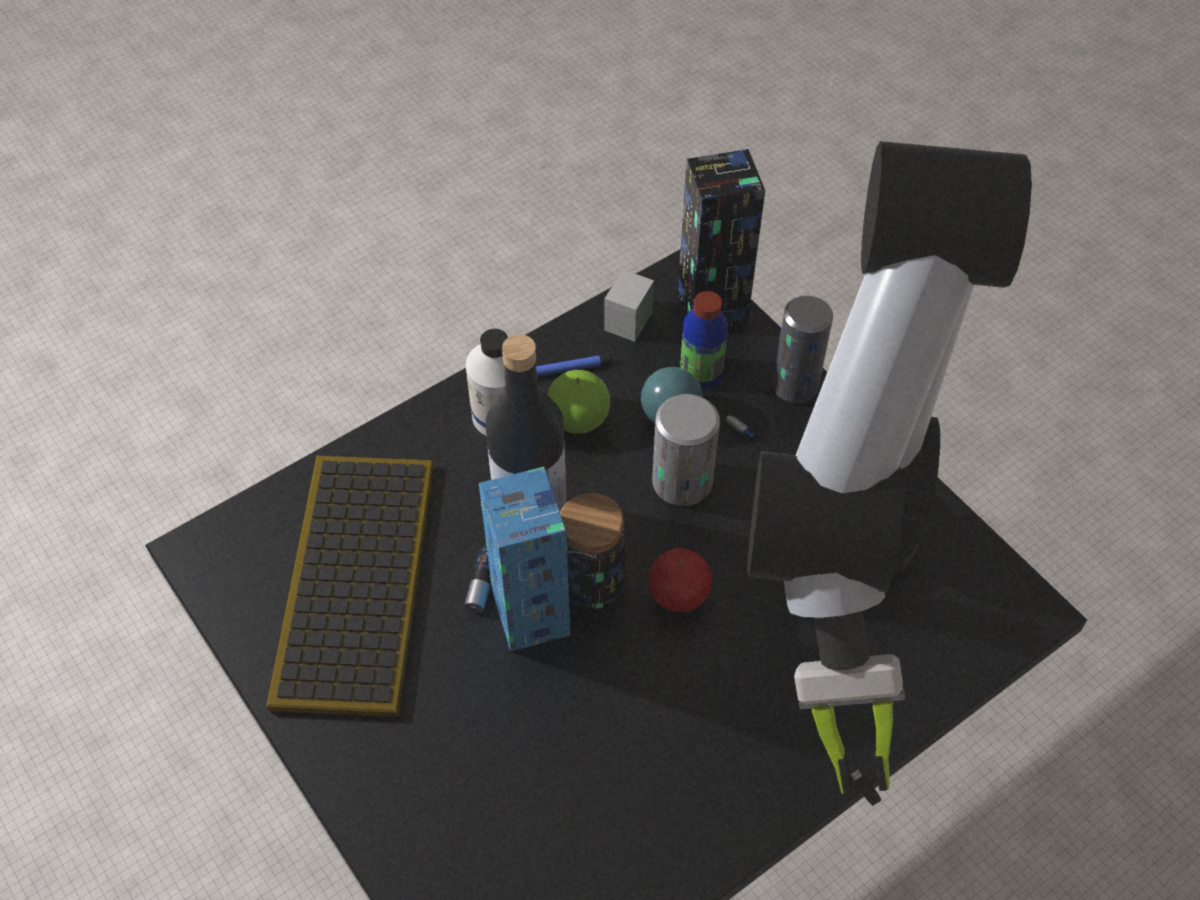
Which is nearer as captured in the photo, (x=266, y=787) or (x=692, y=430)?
(x=692, y=430)

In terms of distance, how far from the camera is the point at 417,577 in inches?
57.98

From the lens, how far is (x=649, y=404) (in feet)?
5.099

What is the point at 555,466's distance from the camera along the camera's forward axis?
1389 mm

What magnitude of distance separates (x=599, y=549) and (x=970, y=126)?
6.812 feet

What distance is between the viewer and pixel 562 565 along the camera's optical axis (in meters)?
1.324

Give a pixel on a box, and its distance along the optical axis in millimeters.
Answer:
(721, 231), 1542 millimeters

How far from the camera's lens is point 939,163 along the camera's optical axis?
42.57 inches

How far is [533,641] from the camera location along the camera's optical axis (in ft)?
4.690

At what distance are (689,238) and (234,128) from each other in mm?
1813

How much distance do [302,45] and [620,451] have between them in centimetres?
204.7

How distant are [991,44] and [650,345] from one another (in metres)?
1.976

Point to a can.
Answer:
(685, 449)

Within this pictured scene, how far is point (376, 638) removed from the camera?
142.3 centimetres

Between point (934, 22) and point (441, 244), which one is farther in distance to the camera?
point (934, 22)

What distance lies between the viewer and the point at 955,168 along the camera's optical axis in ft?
3.537

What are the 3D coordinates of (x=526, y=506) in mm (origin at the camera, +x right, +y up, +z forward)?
(-67, -52, 1292)

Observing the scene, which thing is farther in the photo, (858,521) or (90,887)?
(90,887)

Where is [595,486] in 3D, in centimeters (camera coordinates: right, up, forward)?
(-0.5, -4.0, 154.9)
